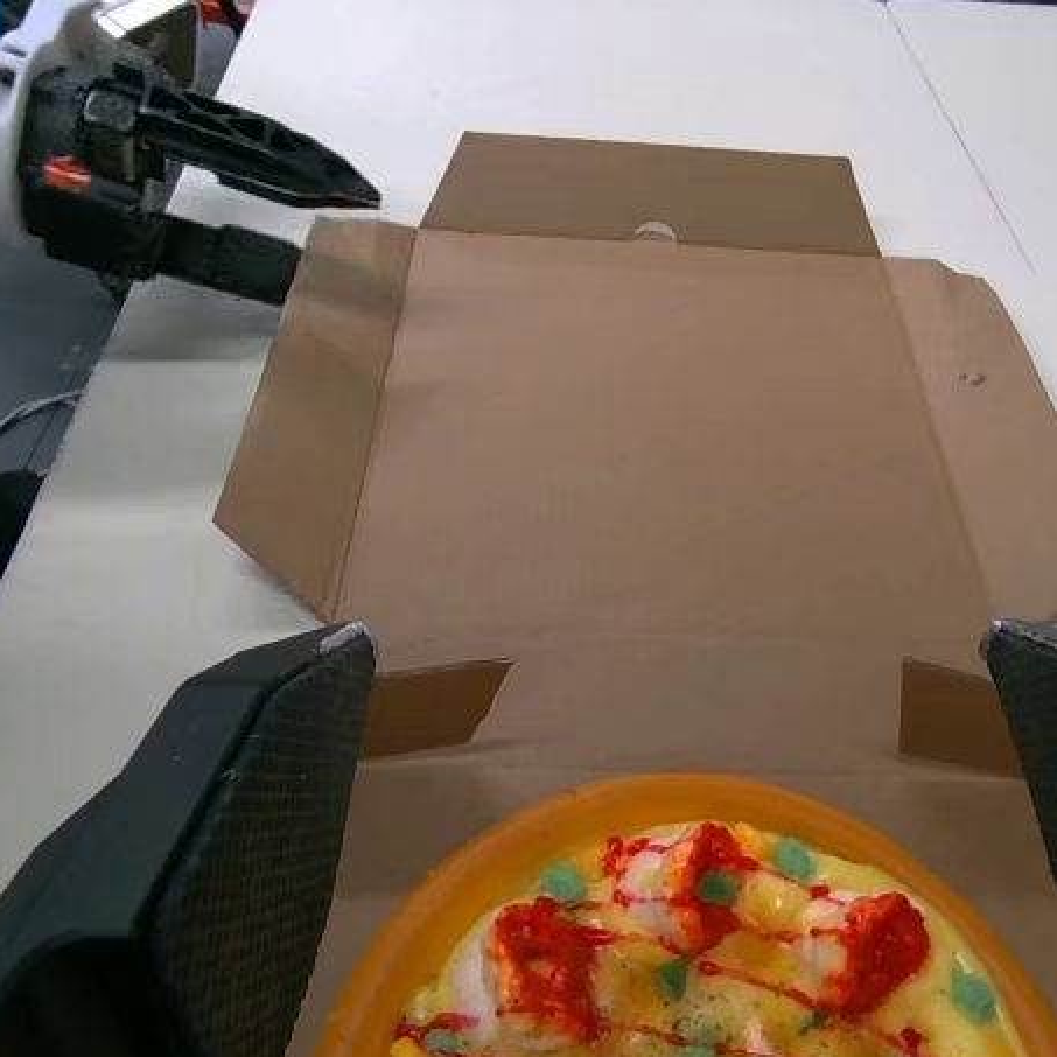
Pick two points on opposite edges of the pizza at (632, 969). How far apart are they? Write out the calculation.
True size ≈ 12.6 cm
Edges: (439, 969), (983, 969)
Size in pixels = 983 − 439 = 544 px
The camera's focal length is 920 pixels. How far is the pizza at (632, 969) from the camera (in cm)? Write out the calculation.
Distance from the camera = focal length × true size / size in pixels = 920 × 12.6 / 544 = 21.3 cm
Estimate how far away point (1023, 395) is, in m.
0.34
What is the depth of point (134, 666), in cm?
26.3
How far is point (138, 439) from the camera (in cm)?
31.3
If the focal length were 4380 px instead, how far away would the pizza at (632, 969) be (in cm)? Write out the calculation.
Distance from the camera = focal length × true size / size in pixels = 4380 × 12.6 / 544 = 101.4 cm
